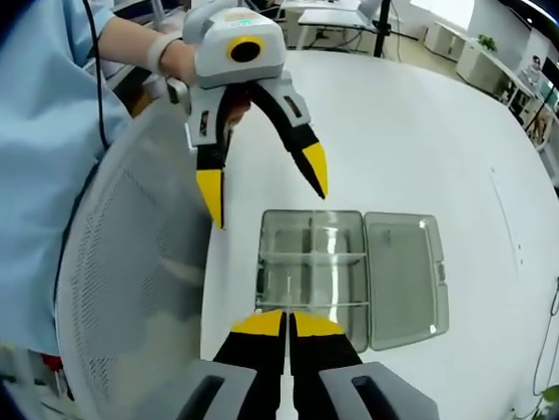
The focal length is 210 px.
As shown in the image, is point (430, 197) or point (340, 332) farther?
point (430, 197)

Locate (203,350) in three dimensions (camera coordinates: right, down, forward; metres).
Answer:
(-0.097, 0.175, 0.212)

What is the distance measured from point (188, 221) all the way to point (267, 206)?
0.425 ft

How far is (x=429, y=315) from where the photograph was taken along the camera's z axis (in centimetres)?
18.6

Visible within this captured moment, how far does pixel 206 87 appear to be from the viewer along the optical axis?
0.519 feet

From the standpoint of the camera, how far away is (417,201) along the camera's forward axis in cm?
28.1

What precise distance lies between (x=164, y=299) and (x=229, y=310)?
109mm

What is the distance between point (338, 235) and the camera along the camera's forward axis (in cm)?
26.7

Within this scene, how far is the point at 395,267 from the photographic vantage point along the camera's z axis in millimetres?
218

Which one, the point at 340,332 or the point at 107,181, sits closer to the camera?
the point at 340,332

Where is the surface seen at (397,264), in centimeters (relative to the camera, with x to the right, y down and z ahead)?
(14.0, 6.4, 21.9)

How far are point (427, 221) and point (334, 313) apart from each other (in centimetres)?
17.3

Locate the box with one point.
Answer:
(264, 263)

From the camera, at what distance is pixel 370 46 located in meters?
1.782

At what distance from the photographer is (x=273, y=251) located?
26.5 centimetres

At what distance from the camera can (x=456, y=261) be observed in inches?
9.08

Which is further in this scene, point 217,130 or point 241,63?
point 217,130

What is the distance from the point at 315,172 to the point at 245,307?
6.92 inches
